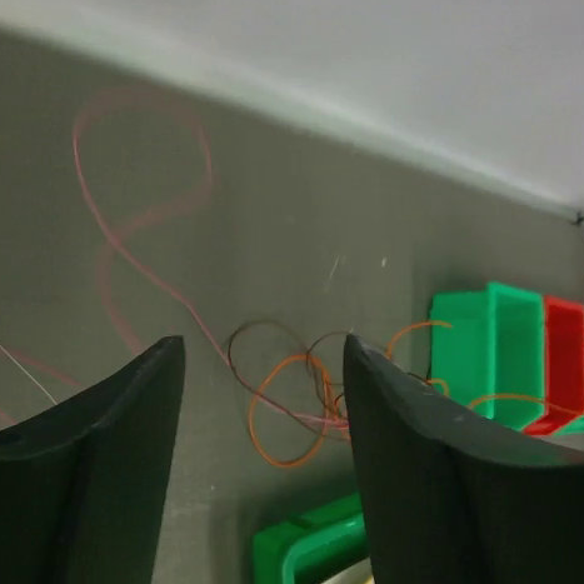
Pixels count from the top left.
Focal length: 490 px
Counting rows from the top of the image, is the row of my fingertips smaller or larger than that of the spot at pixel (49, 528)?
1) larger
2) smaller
2
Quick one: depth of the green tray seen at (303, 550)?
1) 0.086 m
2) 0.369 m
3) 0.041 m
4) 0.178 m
2
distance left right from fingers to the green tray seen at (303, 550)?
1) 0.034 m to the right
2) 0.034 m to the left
1
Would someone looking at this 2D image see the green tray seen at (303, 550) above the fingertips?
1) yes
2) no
2
